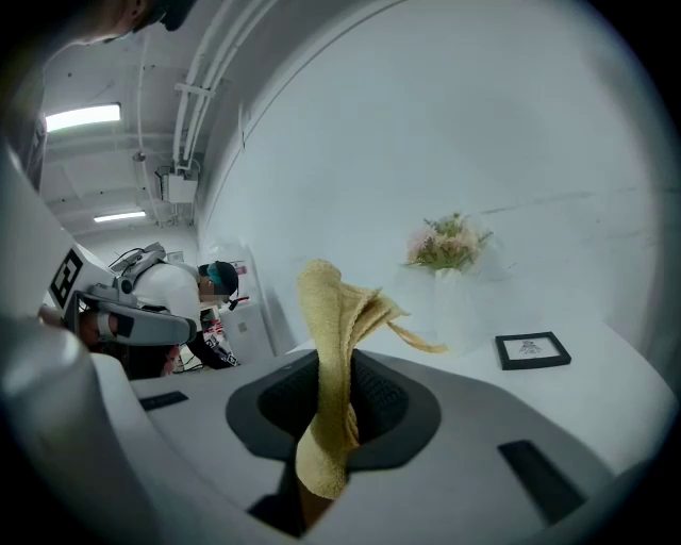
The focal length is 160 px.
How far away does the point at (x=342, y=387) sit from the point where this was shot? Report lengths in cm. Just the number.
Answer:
8.6
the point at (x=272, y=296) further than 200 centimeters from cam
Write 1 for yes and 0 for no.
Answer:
0
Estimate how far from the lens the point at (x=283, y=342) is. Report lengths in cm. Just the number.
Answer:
103.6
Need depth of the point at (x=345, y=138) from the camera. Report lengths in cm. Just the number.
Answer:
50.1
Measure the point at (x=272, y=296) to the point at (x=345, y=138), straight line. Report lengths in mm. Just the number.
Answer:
953
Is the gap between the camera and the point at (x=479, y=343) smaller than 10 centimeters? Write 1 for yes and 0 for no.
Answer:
0
